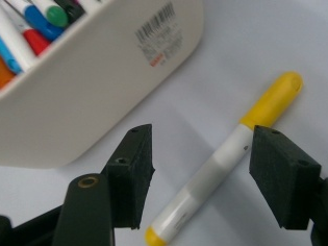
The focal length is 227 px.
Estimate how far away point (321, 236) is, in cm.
6.6
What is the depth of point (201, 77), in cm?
16.6
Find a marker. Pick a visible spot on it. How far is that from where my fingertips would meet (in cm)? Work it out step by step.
Where the fingertips would meet: at (198, 138), depth ≈ 11.2 cm
Marker: at (230, 151), depth ≈ 13.3 cm
Forward = object depth − fingertip depth = 13.3 − 11.2 = 2.1 cm
Right of the fingertips ≈ 2.1 cm
Down from the fingertips ≈ 0.9 cm
Total distance = √(forward² + right² + down²) = √(2.1² + 2.1² + 0.9²) = 3.1 cm
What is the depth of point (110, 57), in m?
0.109
